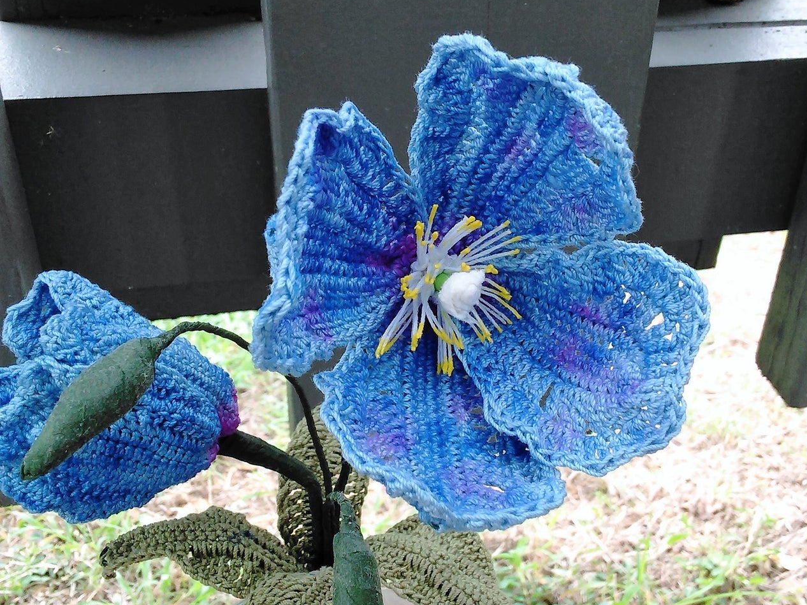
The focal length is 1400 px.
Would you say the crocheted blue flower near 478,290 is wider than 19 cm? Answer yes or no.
no
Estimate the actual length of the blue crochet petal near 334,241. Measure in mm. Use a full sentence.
In the real world, the longest dimension of the blue crochet petal near 334,241 is about 57 mm.
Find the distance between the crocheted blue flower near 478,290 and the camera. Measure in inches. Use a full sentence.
In this image, the depth of the crocheted blue flower near 478,290 is roughly 12.3 in.
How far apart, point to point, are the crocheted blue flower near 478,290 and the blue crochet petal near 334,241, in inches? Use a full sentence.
The blue crochet petal near 334,241 lies at a distance from the crocheted blue flower near 478,290 of about 1.3 in.
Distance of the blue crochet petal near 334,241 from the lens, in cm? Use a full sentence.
Measured from the camera, the blue crochet petal near 334,241 is 31.0 cm away.
